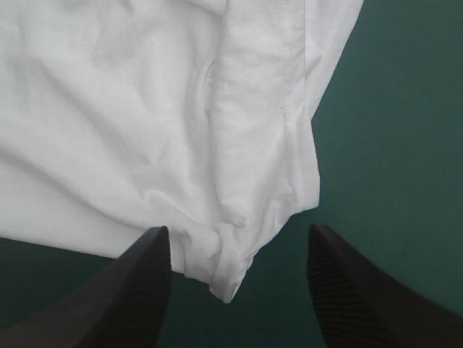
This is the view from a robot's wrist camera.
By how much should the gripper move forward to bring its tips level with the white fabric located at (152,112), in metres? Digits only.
0.170
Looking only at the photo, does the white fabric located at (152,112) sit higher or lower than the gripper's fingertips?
higher
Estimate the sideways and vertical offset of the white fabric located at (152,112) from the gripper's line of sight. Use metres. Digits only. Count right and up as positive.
[-0.063, +0.007]
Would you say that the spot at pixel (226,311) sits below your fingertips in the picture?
yes
